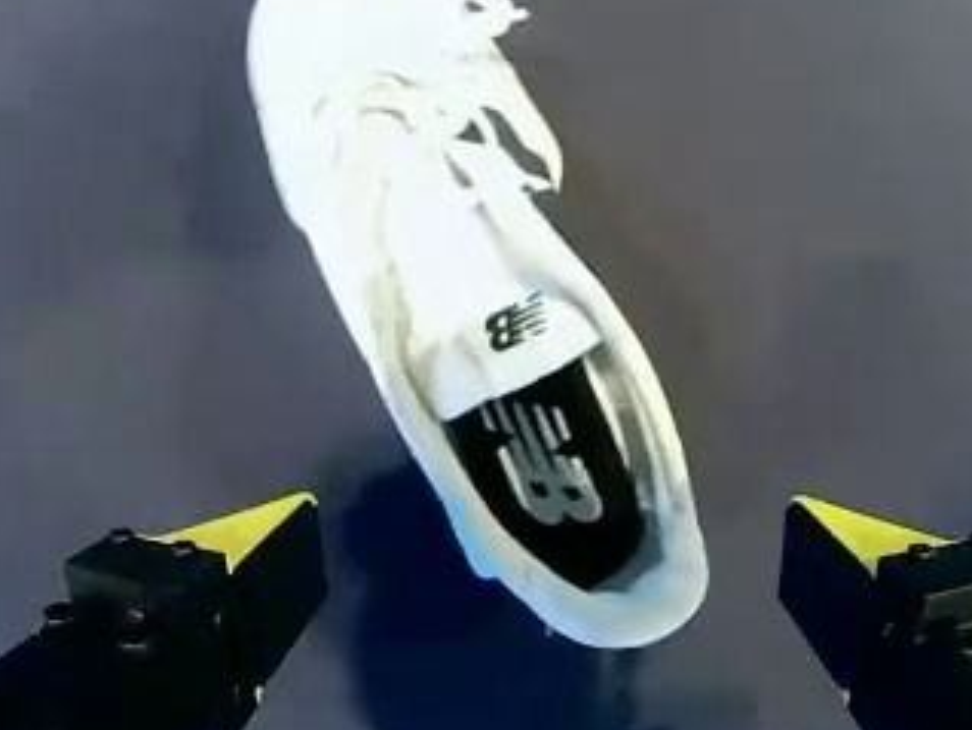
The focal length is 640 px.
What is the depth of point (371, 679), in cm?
24.0
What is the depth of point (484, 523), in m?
0.177
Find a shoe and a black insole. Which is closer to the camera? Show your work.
Shoe: at (414, 151), depth ≈ 19.5 cm
Black insole: at (536, 447), depth ≈ 22.8 cm
Depths: 19.5 < 22.8
Closer: shoe
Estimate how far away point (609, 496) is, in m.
0.229
